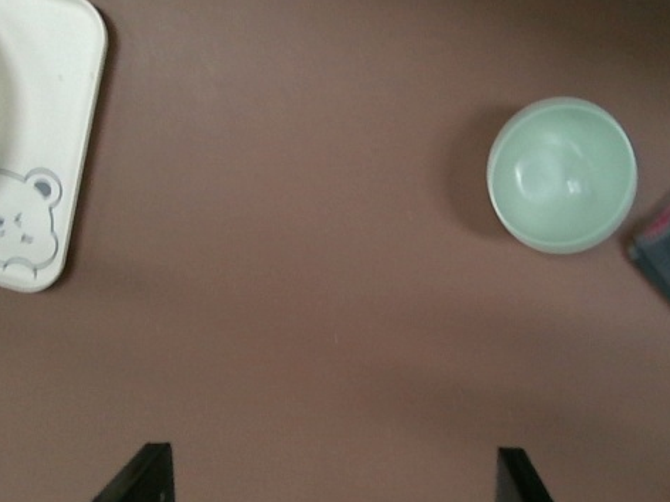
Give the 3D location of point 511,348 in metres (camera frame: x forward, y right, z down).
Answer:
(0.506, 0.167, 0.092)

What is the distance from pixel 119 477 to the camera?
13.2 cm

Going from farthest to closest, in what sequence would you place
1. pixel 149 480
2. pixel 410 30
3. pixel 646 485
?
pixel 646 485, pixel 410 30, pixel 149 480

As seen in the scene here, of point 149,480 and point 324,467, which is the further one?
point 324,467

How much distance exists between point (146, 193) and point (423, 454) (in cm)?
36.0

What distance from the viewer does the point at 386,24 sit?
47.8cm

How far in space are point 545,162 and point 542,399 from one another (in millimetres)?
224

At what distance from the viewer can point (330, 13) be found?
0.481 metres

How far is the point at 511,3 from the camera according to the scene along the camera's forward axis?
46.7 centimetres

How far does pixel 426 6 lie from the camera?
0.474 metres

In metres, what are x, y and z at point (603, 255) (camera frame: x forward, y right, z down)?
(0.488, 0.248, 0.005)

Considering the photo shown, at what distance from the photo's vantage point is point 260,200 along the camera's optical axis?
1.663ft

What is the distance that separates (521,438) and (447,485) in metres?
0.086

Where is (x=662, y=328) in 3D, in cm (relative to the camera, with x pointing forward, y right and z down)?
(49.2, 30.8, 7.3)

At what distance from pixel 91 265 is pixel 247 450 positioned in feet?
0.755

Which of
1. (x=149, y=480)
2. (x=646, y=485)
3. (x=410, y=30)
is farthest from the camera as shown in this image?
(x=646, y=485)

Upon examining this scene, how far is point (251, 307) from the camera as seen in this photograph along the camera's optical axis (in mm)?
521

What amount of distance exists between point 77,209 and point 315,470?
0.335m

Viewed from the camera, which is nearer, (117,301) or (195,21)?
(195,21)

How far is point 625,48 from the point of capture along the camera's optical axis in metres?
0.464

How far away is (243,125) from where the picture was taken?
49.9cm

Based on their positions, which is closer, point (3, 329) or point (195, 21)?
point (195, 21)

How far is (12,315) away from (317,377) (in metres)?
0.296
